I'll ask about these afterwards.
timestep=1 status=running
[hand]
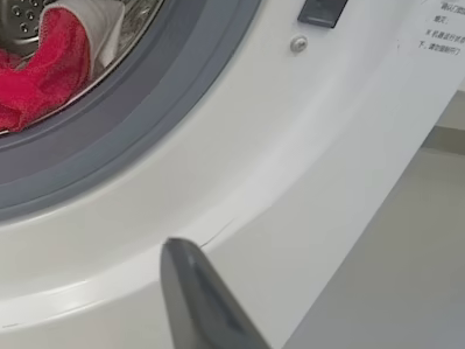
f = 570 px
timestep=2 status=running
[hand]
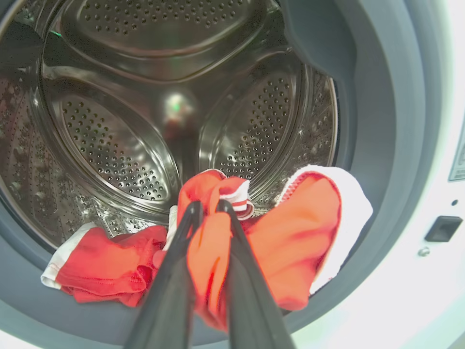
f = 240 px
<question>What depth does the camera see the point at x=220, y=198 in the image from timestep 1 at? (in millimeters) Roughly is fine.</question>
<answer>The depth is 366 millimetres.</answer>
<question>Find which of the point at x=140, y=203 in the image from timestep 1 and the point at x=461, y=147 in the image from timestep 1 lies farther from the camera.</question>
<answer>I think the point at x=461, y=147 in the image from timestep 1.</answer>
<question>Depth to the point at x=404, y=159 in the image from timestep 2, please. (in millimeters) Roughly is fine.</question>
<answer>About 165 millimetres.</answer>
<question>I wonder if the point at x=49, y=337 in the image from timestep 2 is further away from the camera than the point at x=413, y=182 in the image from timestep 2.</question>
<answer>Yes</answer>
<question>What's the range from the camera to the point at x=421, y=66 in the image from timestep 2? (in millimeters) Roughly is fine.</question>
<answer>Roughly 143 millimetres from the viewpoint.</answer>
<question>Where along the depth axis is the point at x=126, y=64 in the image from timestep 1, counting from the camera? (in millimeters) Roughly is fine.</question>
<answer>That's 349 millimetres.</answer>
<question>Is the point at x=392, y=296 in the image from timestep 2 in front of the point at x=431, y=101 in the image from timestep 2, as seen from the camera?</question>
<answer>No</answer>
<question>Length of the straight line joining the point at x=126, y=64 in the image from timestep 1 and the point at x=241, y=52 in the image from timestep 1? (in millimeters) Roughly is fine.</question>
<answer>approx 74 millimetres</answer>
